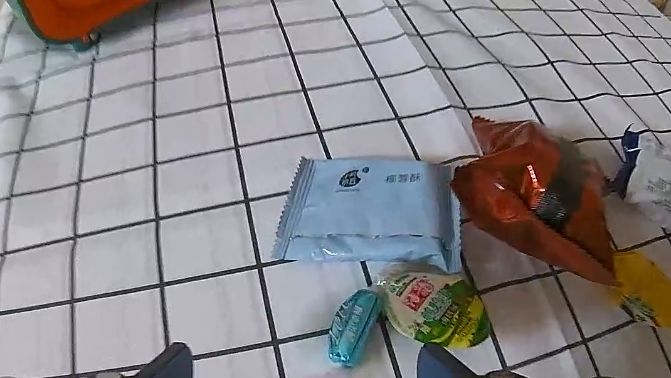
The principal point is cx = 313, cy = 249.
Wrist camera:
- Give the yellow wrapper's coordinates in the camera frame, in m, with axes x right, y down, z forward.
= (0.153, 0.025, 0.168)
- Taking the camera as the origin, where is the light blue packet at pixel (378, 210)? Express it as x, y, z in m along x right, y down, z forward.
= (0.033, -0.013, 0.213)
